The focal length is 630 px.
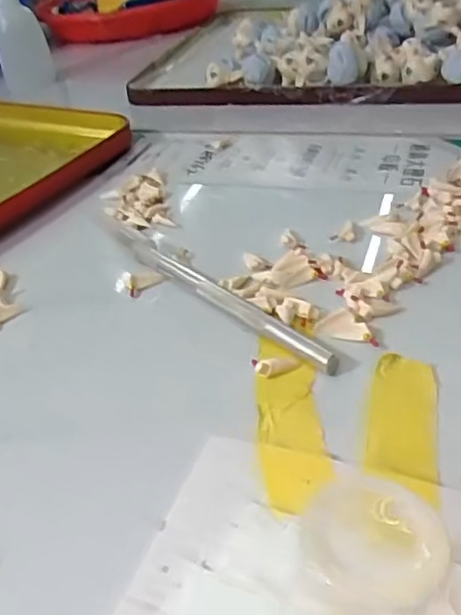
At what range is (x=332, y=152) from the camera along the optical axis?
359 mm

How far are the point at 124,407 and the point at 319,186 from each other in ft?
0.578

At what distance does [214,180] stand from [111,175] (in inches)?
2.53

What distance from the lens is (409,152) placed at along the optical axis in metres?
0.348

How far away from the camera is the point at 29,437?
20.5 cm

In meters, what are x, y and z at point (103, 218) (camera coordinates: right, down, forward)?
(-0.064, -0.045, 0.314)

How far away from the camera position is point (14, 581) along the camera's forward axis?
0.163 meters

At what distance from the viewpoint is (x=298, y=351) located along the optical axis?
0.219 meters

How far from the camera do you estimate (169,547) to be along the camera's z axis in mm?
164

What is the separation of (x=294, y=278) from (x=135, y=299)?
6.7 cm

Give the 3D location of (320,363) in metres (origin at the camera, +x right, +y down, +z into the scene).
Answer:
(0.030, 0.019, 0.213)

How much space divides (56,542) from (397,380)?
0.380 feet

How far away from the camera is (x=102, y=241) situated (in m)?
0.291

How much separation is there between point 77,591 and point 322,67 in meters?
0.358

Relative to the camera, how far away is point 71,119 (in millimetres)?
432

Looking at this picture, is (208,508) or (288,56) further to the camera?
(288,56)

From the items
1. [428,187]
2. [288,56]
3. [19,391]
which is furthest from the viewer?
[288,56]

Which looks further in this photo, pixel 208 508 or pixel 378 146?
pixel 378 146

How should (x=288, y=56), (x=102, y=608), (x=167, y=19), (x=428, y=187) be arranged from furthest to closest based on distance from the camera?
(x=167, y=19) → (x=288, y=56) → (x=428, y=187) → (x=102, y=608)

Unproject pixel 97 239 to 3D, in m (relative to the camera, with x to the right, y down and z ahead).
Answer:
(-0.062, -0.032, 0.292)

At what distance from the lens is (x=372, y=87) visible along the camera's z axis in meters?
0.403

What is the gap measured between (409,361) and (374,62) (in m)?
0.267
